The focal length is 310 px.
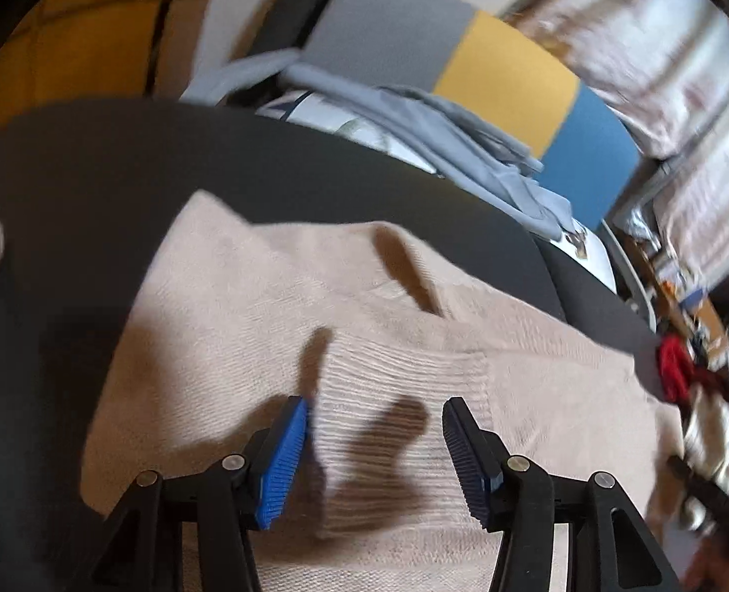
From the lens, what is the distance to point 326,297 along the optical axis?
0.148 m

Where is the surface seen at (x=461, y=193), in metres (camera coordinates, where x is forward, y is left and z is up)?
(0.330, -0.111, 0.120)

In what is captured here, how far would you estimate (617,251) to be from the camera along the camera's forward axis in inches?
29.53

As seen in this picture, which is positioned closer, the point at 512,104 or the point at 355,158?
the point at 355,158

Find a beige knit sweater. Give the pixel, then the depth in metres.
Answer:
[215, 321], 0.115 metres

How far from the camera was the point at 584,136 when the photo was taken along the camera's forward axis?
0.667 metres

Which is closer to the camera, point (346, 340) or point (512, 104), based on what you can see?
point (346, 340)

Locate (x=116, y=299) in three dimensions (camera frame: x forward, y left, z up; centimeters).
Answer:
(12.1, 12.8, 0.1)

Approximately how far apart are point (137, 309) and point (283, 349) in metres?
0.066

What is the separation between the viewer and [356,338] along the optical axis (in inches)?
4.94

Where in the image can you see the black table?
[75, 171]

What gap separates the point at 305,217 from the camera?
0.205m

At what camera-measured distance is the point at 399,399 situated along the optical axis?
0.114m

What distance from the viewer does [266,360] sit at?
0.379ft

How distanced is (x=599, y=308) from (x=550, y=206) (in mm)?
431

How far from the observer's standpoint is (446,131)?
0.598 metres

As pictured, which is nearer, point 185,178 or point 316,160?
point 185,178

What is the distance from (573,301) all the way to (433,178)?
0.714 feet

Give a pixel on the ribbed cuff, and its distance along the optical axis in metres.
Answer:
(405, 386), 0.117 metres

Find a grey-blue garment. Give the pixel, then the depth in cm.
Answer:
(450, 136), 60.0 cm

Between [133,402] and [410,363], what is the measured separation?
0.111 metres
